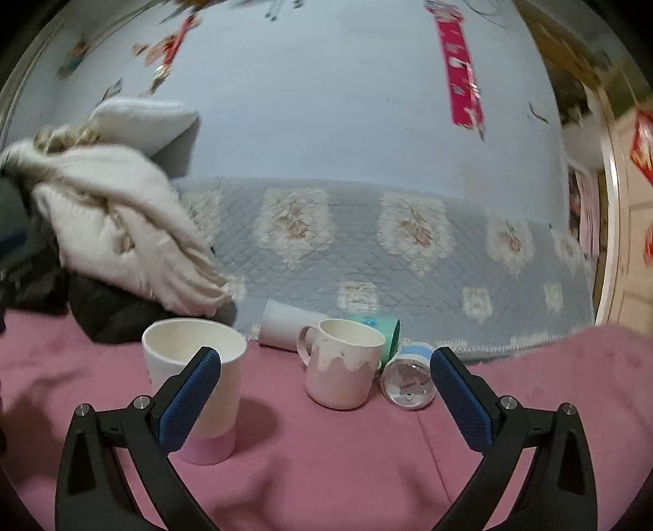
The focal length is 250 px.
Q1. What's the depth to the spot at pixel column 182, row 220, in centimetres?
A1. 39.3

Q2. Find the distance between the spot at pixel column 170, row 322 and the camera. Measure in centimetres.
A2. 17.3

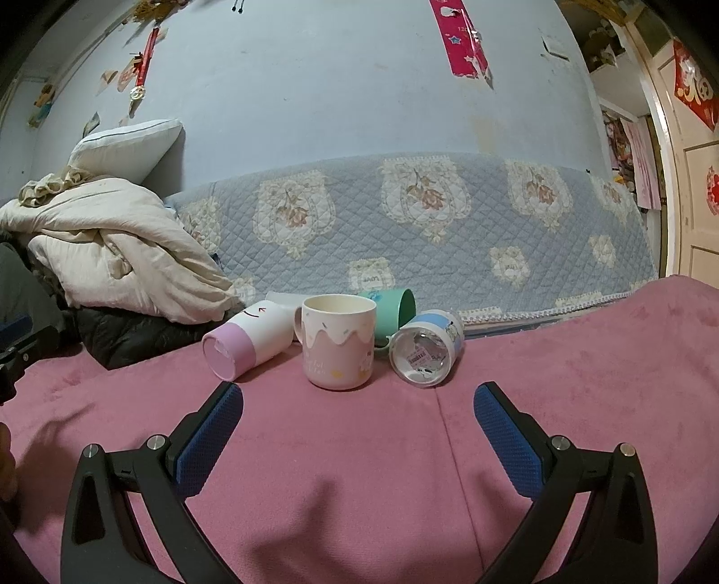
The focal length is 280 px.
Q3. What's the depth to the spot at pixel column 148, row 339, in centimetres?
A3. 34.2

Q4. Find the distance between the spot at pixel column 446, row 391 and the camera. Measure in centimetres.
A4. 30.2

